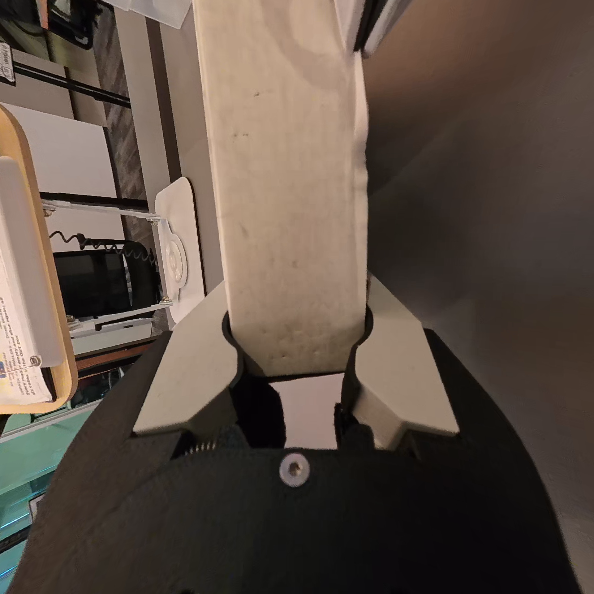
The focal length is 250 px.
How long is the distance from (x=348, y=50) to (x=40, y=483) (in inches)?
236.18

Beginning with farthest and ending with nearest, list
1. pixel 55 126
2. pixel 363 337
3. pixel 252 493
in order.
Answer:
pixel 55 126 > pixel 363 337 > pixel 252 493

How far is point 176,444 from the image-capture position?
57 millimetres

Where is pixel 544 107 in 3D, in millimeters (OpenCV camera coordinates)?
(96, -74, 97)

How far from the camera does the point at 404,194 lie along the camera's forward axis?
0.140 metres

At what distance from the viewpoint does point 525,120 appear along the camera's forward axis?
0.101m

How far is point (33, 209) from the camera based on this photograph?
0.254 meters

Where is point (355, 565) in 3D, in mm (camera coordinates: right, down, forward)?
(9, 41, 38)

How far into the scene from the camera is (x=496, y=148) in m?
0.109

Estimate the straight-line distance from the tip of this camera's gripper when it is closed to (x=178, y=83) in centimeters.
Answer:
33.0

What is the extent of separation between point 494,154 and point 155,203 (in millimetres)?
476

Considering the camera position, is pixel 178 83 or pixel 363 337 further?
pixel 178 83

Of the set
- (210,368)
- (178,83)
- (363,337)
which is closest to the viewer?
(210,368)

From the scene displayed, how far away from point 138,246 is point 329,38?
6.140 ft

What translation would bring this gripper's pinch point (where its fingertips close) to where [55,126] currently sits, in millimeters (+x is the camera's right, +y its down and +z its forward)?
(-3231, -2264, 3178)

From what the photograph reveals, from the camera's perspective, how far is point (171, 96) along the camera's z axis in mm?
330

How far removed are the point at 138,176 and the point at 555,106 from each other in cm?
388.0

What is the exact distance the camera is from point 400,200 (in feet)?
0.465

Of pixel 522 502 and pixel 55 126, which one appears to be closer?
pixel 522 502

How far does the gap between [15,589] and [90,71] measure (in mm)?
6055

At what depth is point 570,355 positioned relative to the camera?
10.2 cm

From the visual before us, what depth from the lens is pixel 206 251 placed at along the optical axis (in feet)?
1.087

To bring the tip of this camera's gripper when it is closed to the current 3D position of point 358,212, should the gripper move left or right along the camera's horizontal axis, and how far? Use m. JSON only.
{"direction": "right", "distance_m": 0.021}

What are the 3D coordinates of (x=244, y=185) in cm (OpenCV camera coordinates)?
(-1.7, -3.6, 8.1)

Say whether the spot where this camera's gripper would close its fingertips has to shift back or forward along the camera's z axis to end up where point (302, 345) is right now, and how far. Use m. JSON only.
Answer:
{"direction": "back", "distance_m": 0.057}

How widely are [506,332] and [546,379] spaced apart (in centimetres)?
2.4

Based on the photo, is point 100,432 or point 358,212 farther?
point 358,212
